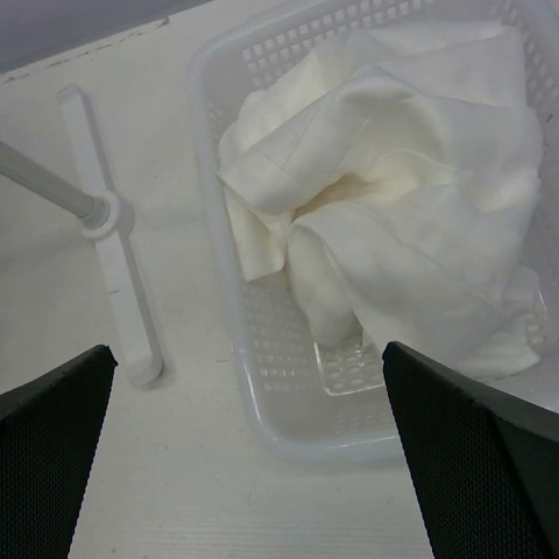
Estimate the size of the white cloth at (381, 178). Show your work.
Real size ≈ 22.0 cm
Opposite edges: (381, 29), (381, 349)
Size in the image = 349 - 29 = 320 px
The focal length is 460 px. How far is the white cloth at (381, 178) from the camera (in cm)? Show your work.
Depth = focal length · real size / size in the image = 460 · 22.0 / 320 = 31.6 cm
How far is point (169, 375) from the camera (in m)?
0.434
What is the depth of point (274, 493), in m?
0.380
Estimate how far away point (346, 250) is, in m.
0.285
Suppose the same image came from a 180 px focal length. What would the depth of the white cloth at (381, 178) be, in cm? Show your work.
Depth = focal length · real size / size in the image = 180 · 22.0 / 320 = 12.4 cm
